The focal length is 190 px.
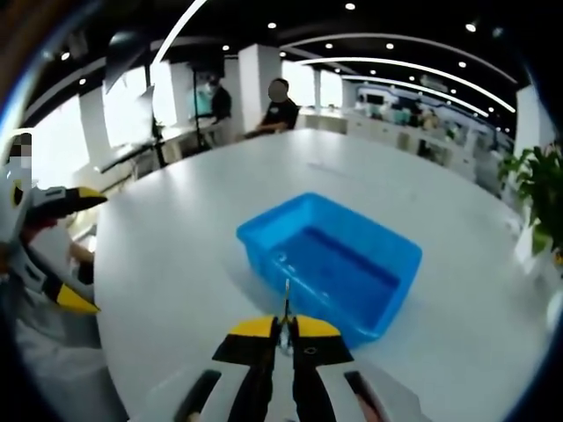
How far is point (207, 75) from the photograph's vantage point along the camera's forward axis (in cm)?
121.0

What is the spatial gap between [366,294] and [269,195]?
0.26m

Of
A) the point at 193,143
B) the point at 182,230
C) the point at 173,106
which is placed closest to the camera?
the point at 182,230

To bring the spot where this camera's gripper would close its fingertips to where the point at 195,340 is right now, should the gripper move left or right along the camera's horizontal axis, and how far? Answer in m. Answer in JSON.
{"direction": "left", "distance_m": 0.091}

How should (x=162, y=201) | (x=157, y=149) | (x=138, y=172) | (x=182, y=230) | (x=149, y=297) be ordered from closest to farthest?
1. (x=149, y=297)
2. (x=182, y=230)
3. (x=162, y=201)
4. (x=157, y=149)
5. (x=138, y=172)

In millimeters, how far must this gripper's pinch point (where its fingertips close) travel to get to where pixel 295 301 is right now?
47

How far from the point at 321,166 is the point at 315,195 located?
28.0 centimetres

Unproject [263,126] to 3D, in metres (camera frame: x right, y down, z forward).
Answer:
(-0.234, -1.140, 1.953)

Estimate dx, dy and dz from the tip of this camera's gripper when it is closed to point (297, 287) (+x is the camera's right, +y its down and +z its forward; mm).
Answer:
(8, -8, 27)

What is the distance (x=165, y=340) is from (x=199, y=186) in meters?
0.36

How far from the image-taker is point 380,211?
31.5 cm

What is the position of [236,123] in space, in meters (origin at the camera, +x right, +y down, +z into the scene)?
(-1.133, -2.408, 3.904)

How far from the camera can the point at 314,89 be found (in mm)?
4324

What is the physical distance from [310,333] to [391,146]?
2578 mm

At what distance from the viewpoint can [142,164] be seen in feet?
4.82

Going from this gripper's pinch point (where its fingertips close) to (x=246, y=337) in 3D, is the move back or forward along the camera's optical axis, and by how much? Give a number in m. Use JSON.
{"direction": "back", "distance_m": 0.052}

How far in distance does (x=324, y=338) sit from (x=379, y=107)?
5122 millimetres

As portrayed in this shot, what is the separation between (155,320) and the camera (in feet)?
0.51

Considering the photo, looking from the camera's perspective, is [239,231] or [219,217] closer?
[239,231]

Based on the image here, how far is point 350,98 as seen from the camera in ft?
14.44

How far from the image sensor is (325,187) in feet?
1.28

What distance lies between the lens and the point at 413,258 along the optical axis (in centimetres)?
16.3

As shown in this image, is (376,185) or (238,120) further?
(238,120)

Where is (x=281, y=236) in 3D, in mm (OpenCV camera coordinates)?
(-3, 17, 246)

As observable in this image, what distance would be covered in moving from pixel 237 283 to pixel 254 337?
0.451 feet

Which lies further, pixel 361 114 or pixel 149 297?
pixel 361 114

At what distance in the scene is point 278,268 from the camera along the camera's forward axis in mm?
164
